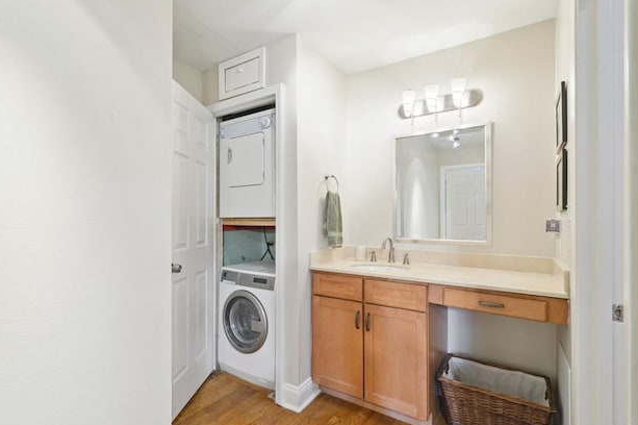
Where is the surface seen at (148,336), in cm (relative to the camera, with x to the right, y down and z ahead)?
(-60, 44, 110)

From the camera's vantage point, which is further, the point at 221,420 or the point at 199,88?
the point at 199,88

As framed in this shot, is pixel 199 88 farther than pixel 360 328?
Yes

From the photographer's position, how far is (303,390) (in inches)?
82.8

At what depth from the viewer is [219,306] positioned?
2544mm

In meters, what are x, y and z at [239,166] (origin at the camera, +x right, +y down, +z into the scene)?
(-0.63, -0.37, 2.45)

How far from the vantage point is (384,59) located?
2464 millimetres

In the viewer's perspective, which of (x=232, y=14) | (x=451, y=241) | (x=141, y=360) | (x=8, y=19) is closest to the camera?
(x=8, y=19)

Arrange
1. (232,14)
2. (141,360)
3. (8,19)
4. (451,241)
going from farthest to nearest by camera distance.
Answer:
(451,241), (232,14), (141,360), (8,19)

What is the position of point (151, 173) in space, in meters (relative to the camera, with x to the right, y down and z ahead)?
(-0.60, -0.14, 1.12)

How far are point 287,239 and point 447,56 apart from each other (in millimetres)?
1789

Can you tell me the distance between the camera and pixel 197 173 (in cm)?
227

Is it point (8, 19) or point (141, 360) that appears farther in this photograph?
point (141, 360)

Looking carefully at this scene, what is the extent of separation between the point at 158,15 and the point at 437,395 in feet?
8.11

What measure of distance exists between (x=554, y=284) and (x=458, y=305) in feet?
1.61

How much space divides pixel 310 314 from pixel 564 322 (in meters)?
1.47

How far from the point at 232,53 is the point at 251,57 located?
18cm

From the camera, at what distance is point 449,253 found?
2282 millimetres

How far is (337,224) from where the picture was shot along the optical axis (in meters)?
2.37

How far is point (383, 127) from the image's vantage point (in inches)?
101

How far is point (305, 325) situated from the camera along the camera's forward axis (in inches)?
86.4

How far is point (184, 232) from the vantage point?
2085 millimetres

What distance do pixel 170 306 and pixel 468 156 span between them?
82.7 inches
